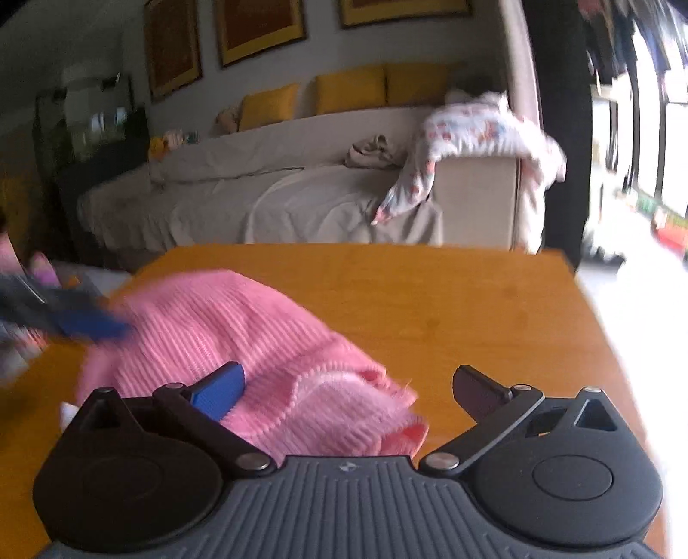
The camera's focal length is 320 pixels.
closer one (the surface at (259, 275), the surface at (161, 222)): The surface at (259, 275)
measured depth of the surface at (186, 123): 2.0 metres
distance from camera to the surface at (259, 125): 1.7 metres
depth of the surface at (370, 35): 1.3 metres
